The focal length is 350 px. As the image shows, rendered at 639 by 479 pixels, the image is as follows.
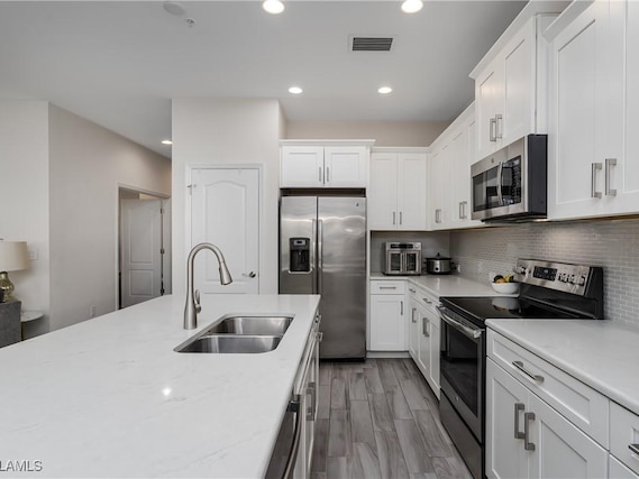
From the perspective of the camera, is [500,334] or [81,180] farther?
[81,180]

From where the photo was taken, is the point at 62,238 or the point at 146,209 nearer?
the point at 62,238

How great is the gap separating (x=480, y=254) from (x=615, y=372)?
99.3 inches

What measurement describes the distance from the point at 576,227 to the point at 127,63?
3.51 m

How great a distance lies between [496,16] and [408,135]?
2140 millimetres

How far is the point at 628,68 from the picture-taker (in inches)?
48.1

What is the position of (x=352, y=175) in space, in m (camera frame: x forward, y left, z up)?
(3.83, -0.36, 0.71)

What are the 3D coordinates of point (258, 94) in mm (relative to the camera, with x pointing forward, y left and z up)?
(3529, 614, 1469)

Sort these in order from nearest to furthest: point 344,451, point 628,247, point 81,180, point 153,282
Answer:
point 628,247, point 344,451, point 81,180, point 153,282

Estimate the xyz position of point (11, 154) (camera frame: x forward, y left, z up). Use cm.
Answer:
(378, 331, 92)

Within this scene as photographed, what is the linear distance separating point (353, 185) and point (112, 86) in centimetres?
257

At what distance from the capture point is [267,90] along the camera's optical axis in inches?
134

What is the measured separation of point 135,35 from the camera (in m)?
2.49

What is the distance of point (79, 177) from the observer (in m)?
4.31

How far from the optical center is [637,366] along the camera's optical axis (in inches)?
44.0

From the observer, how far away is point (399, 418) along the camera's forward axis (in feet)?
8.36

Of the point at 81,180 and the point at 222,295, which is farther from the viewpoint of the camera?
the point at 81,180

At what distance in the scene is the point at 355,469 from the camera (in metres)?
2.00

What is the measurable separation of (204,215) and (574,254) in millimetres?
3217

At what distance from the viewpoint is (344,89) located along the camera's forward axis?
3.33 m

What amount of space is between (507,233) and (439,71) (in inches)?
59.2

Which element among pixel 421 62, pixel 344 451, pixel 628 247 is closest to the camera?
pixel 628 247

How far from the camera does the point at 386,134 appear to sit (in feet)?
14.2
